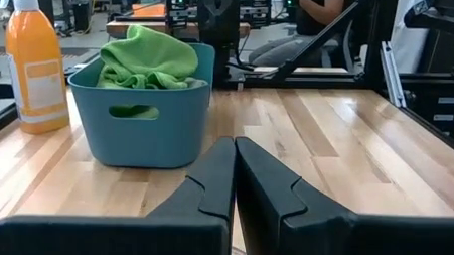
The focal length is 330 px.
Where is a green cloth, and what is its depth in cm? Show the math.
Position in the image: (150, 61)
Endpoints: (101, 56), (196, 56)
Size in the image = 196 - 101 = 95 px
Real size ~ 14.9 cm
Distance = focal length * real size / size in the image = 330 * 14.9 / 95 = 51.8 cm
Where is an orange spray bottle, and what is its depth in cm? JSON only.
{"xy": [34, 53], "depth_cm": 49.6}
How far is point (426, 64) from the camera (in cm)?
299.5
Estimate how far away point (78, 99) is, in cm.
39.9
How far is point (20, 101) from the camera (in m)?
0.519
